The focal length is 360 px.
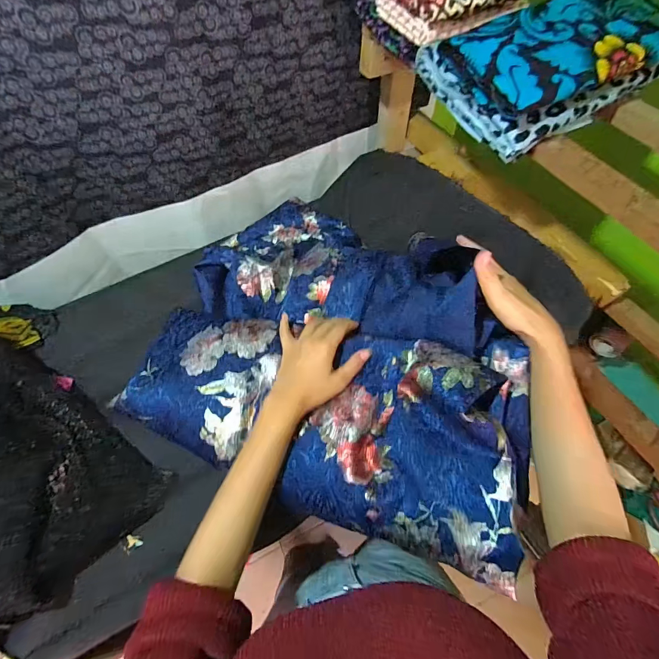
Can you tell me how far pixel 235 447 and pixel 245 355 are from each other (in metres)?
0.115

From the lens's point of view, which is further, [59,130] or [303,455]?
[59,130]

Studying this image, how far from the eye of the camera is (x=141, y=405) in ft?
1.496

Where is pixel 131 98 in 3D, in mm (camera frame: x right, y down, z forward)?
(-323, -376, 577)

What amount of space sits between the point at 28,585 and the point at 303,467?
309 millimetres

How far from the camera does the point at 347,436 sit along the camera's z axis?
1.315ft

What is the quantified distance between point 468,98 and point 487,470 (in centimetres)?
44.0

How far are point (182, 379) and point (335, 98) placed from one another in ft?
2.179

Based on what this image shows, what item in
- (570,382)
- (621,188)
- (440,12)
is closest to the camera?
(570,382)

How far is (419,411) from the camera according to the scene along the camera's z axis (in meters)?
0.395

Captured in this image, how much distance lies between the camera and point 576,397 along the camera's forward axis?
36.6cm

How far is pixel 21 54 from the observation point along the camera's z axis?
0.484 meters

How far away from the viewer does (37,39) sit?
0.477 meters

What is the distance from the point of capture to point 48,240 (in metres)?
0.682

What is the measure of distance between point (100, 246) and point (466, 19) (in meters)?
0.773

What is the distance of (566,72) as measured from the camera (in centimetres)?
41.8

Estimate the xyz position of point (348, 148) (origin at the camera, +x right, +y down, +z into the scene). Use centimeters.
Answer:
(4.5, -44.0, 88.3)

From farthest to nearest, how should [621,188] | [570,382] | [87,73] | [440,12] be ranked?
[87,73]
[440,12]
[621,188]
[570,382]

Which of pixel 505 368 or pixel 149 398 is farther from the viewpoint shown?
pixel 149 398

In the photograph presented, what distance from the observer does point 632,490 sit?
25.97 inches

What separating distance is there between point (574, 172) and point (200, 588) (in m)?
0.601

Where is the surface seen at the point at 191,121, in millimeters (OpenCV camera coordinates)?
(-251, -376, 648)

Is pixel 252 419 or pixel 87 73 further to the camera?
pixel 87 73
